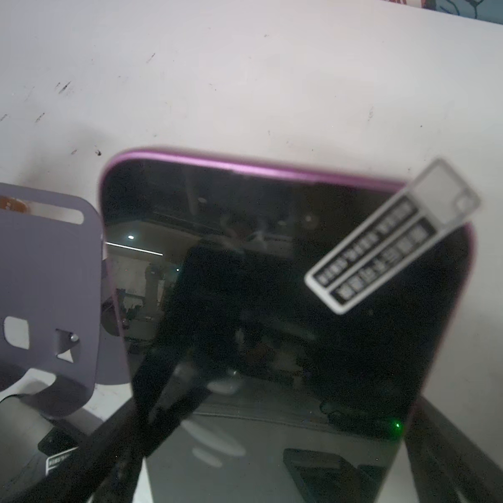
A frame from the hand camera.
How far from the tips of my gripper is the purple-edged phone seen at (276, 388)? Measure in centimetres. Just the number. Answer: 3.3
